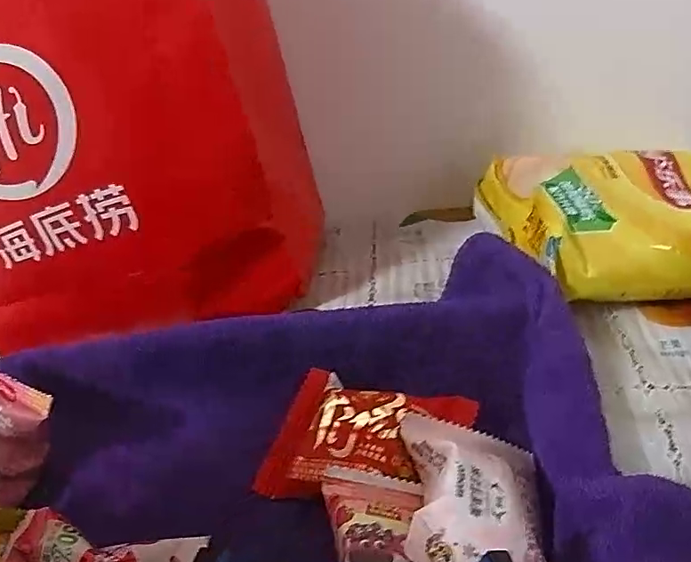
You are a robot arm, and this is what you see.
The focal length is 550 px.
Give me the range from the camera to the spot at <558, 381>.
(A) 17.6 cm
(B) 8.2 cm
(A) 17.6 cm
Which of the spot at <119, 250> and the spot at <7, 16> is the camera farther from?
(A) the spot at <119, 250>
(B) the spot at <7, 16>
(A) the spot at <119, 250>
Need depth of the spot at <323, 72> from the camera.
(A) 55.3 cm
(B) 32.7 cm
(B) 32.7 cm
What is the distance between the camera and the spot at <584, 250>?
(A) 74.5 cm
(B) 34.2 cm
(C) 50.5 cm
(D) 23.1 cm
(D) 23.1 cm
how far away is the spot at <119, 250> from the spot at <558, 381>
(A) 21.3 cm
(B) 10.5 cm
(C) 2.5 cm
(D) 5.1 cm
(A) 21.3 cm
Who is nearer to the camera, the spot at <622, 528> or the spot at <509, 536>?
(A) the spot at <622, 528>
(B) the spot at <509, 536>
(A) the spot at <622, 528>
